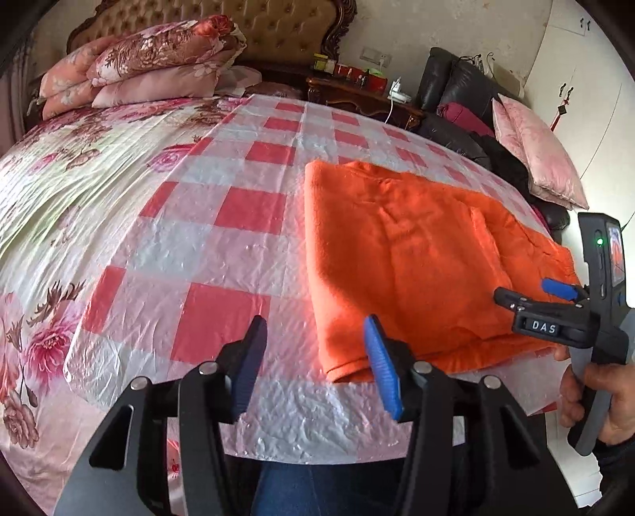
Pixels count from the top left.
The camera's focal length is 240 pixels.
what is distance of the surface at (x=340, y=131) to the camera It's 37.8 centimeters away.
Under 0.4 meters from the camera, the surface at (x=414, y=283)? yes
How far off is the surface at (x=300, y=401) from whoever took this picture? 12.7 centimeters, roughly.
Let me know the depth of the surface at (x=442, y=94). Around 97.1 centimeters.
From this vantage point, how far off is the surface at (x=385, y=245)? 19.8 centimeters or so.
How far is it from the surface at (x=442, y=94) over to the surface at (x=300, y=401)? About 147.2 centimeters, straight-line.
